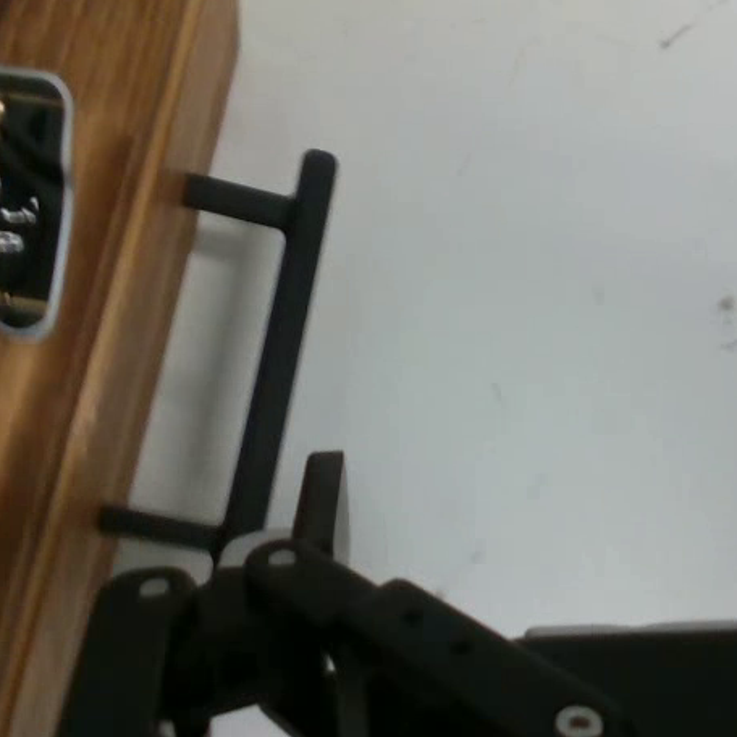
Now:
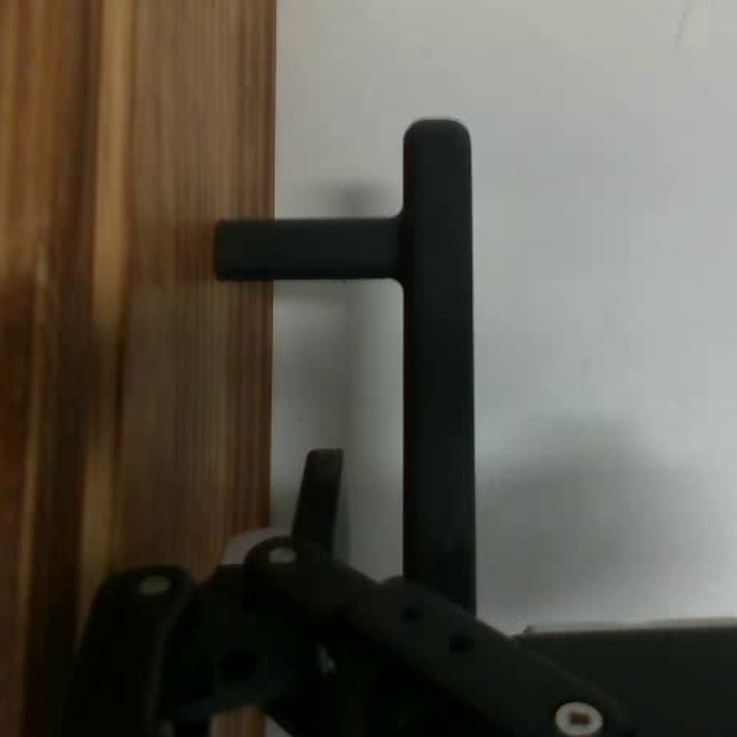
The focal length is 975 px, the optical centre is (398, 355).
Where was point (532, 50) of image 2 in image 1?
[387, 159]
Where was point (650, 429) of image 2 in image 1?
[408, 383]
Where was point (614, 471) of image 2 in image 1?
[382, 402]
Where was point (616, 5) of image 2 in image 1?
[439, 148]
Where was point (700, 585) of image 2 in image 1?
[416, 476]
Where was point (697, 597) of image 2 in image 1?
[413, 482]
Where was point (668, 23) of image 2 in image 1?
[466, 165]
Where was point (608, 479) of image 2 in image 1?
[377, 406]
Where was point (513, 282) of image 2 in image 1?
[347, 282]
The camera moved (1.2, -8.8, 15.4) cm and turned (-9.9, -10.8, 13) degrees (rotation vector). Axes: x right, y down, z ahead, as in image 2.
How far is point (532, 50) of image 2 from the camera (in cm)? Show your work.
Match in image 1: (387, 159)
Lens distortion: small
Corrected for the turn = (387, 159) rotated by (9.9, 10.8, -13) degrees = (509, -40)
Parallax in y = -40 - 50 = -90 px
Pixels from centre = -40 - 355 = -395 px
Depth = (focal length * move down - pixels from centre * move ahead) / parallax = (975 * (-8.8) - (-395) * 15.4) / (-90) = (-8580 - (-6083)) / (-90) = -2497 / (-90) = 27.7 cm
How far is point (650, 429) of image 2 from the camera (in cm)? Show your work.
Match in image 1: (408, 383)
Lens distortion: small
Corrected for the turn = (408, 383) rotated by (9.9, 10.8, -13) degrees = (581, 189)
Parallax in y = 189 - 429 = -240 px
Pixels from centre = 189 - 355 = -166 px
Depth = (focal length * move down - pixels from centre * move ahead) / parallax = (975 * (-8.8) - (-166) * 15.4) / (-240) = (-8580 - (-2556.4)) / (-240) = -6023.6 / (-240) = 25.1 cm
